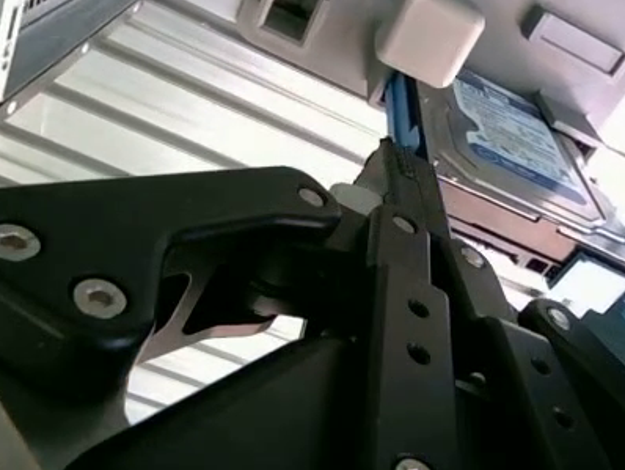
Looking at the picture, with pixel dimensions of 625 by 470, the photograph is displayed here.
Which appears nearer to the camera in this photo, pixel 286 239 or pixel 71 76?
pixel 286 239

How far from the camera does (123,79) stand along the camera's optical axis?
370mm

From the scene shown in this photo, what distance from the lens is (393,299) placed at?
9.5cm

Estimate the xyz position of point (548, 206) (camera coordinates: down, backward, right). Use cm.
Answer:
(-1.1, -23.5, 9.1)

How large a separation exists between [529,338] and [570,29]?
0.271 metres

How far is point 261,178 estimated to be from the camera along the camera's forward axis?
116mm

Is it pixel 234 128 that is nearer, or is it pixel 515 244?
pixel 515 244

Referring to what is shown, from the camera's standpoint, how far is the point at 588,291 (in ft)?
0.781

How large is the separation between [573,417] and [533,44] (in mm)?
288

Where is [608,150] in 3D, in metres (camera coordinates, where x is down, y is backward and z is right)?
(-0.053, -0.372, 0.183)

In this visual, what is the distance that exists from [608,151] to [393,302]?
333 mm

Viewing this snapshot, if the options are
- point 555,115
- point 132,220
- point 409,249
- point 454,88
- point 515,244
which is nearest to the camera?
point 132,220

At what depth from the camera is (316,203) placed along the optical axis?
11.8 centimetres

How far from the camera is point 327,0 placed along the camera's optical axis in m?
0.293

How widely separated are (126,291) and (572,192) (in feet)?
0.732

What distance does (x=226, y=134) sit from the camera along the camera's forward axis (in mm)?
386

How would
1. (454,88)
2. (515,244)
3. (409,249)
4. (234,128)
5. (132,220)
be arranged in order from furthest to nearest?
(234,128) → (454,88) → (515,244) → (409,249) → (132,220)

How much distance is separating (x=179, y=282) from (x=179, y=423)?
0.034 m

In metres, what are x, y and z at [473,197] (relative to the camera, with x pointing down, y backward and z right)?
(-0.014, -0.222, 0.058)

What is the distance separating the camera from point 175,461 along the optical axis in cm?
6.5

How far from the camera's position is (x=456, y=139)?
249mm

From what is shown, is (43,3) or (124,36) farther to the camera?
(124,36)

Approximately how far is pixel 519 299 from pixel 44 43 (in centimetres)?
34.5
